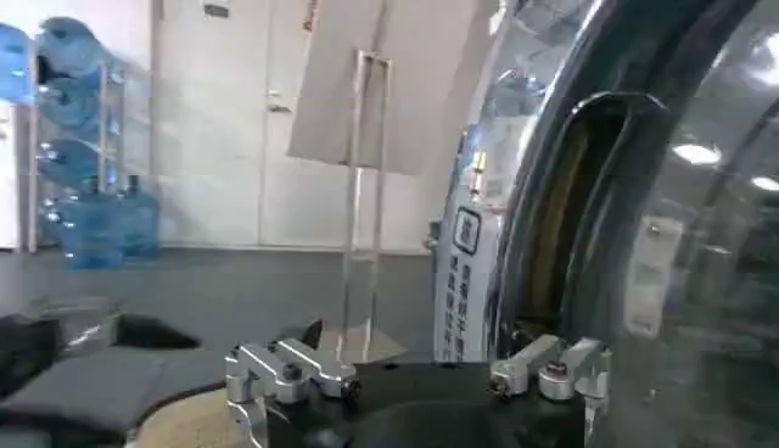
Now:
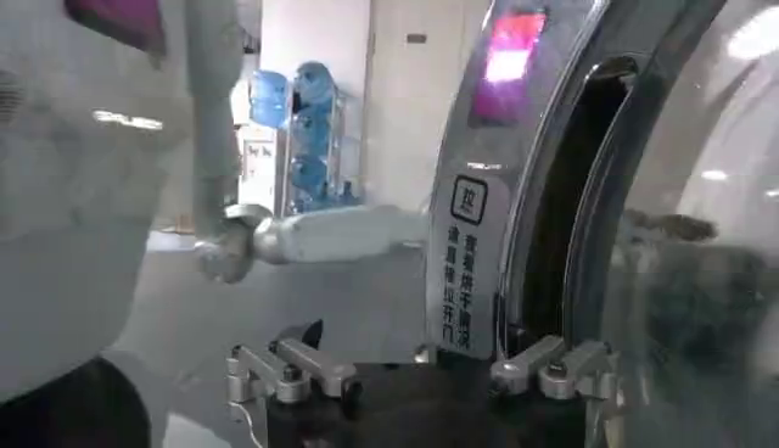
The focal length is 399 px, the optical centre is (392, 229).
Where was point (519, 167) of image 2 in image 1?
moved
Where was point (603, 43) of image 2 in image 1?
moved
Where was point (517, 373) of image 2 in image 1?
moved
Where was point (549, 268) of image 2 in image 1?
moved
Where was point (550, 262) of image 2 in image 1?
moved
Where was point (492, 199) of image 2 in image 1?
moved
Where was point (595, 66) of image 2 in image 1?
moved
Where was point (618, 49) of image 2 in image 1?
moved
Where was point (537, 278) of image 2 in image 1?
moved
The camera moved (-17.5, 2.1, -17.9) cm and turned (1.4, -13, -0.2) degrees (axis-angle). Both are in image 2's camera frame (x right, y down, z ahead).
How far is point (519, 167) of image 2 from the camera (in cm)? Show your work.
Match in image 1: it moved, so can't triangulate
Estimated depth ≈ 15.7 cm
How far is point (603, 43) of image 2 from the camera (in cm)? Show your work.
Match in image 1: it moved, so can't triangulate
Estimated depth ≈ 14.7 cm
